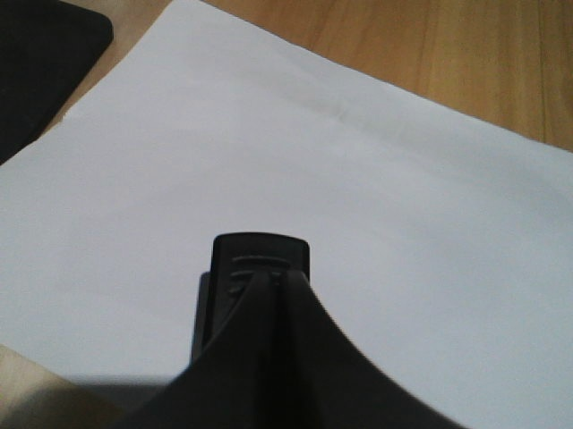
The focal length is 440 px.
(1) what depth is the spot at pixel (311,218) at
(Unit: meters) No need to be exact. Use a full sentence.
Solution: Measured from the camera, the spot at pixel (311,218) is 0.22 m away.
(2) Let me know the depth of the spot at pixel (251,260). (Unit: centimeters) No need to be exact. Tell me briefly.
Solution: The spot at pixel (251,260) sits 13 cm from the camera.
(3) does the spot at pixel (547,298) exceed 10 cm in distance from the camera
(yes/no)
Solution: Yes
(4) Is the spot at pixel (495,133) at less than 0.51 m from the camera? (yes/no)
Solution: Yes
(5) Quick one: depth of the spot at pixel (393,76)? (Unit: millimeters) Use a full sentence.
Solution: From where the picture was taken, the spot at pixel (393,76) is about 271 mm away.
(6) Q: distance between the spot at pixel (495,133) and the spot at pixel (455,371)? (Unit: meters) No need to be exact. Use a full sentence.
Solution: The straight-line distance between the spot at pixel (495,133) and the spot at pixel (455,371) is 0.14 m.
